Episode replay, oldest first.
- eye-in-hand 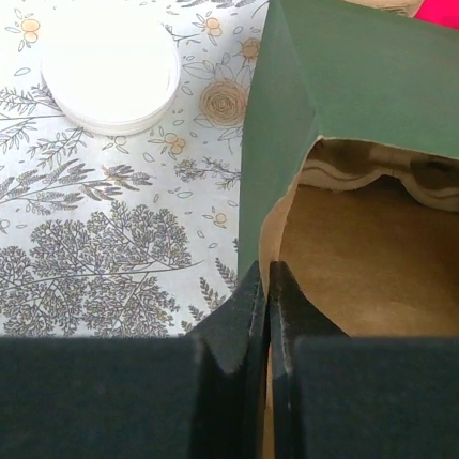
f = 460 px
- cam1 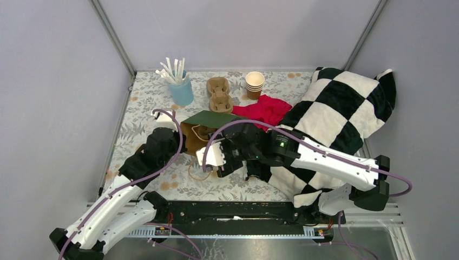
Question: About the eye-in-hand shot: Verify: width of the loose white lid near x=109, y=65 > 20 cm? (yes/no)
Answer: no

